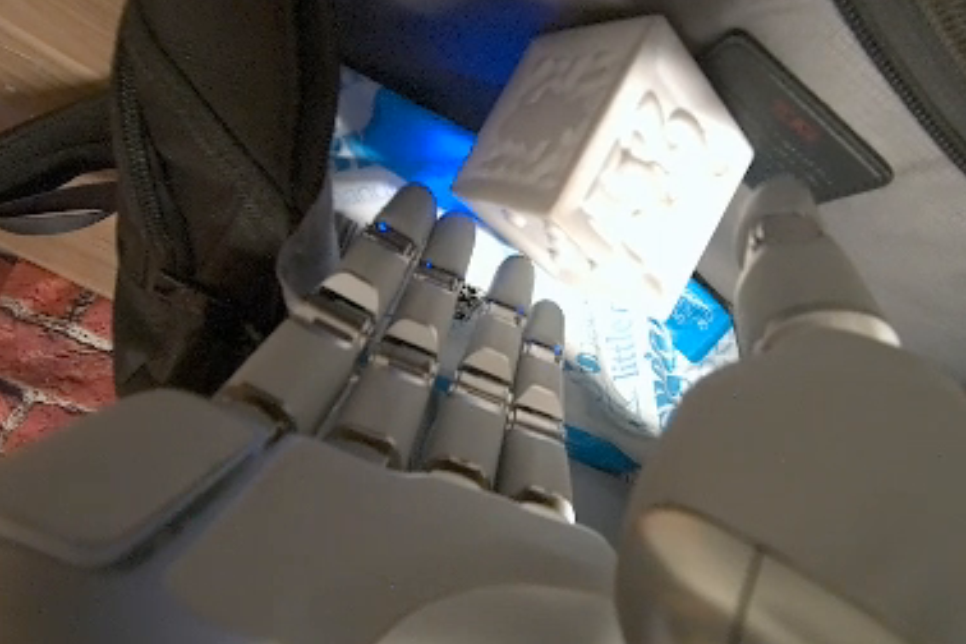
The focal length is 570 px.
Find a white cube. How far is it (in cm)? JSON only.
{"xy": [609, 146], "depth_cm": 13.3}
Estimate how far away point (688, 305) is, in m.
0.230
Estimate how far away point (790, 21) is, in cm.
12.4
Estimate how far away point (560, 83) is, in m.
0.144
